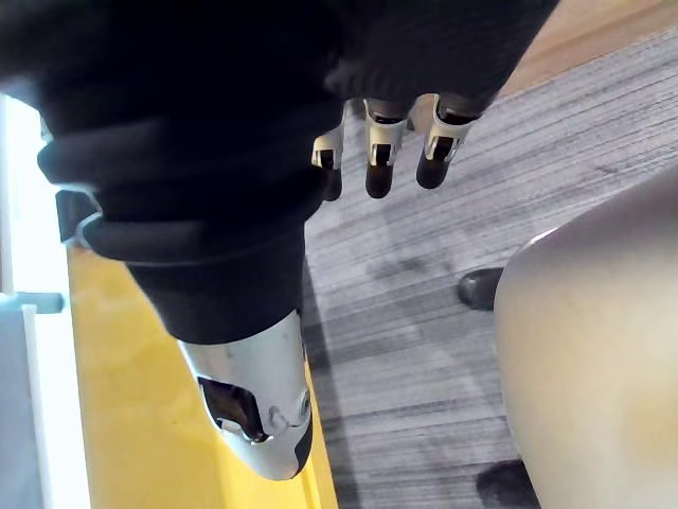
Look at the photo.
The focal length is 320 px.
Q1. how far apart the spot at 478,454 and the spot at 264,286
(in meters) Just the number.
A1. 0.625

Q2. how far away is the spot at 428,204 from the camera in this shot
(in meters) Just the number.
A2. 0.612

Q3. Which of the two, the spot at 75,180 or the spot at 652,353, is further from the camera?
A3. spot at 652,353

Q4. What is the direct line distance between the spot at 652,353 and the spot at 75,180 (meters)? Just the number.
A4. 0.120

